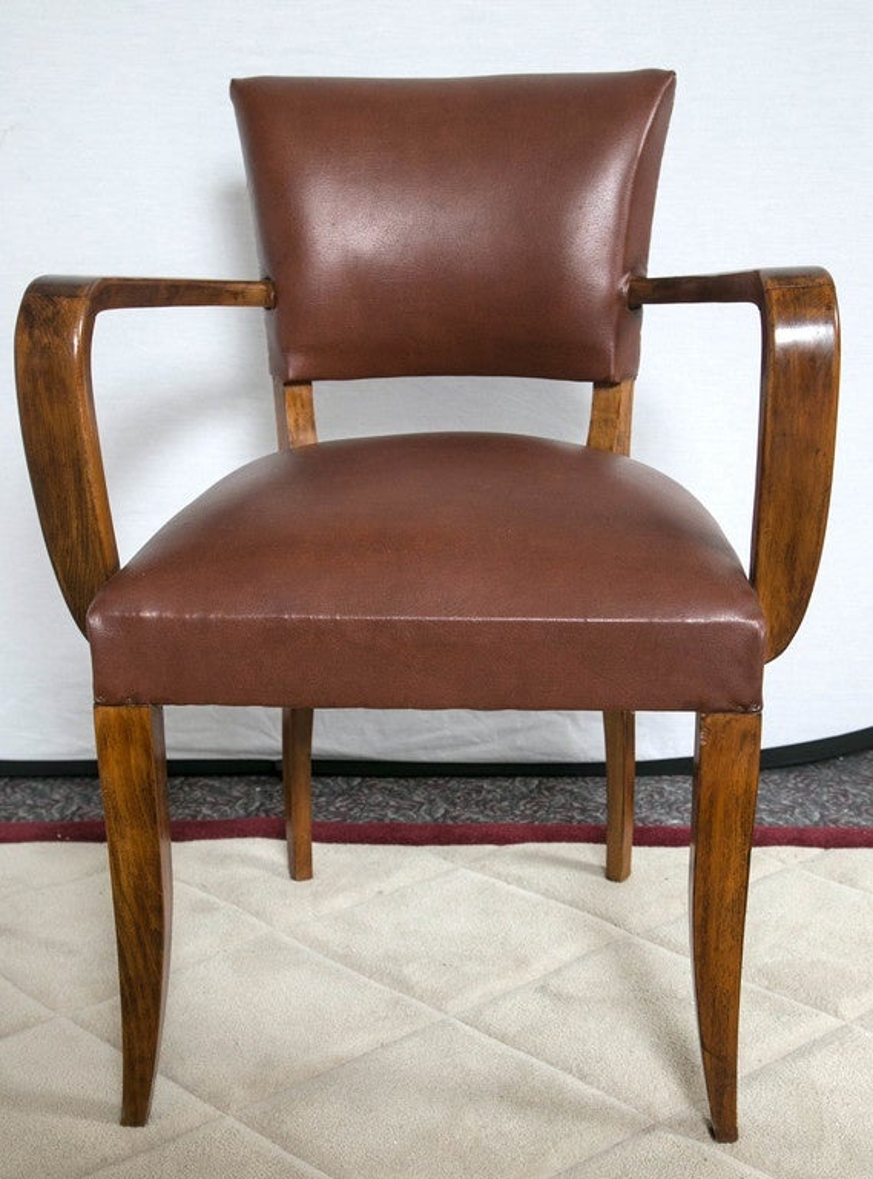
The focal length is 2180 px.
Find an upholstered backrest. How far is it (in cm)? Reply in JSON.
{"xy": [453, 221], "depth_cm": 207.3}
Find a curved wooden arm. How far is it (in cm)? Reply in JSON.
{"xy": [781, 426], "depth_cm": 162.1}
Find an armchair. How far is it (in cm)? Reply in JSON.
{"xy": [439, 508], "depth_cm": 173.0}
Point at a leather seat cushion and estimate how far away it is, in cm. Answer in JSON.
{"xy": [433, 585], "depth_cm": 163.8}
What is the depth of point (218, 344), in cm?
245.8
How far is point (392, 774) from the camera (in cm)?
257.7
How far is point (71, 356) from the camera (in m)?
1.638
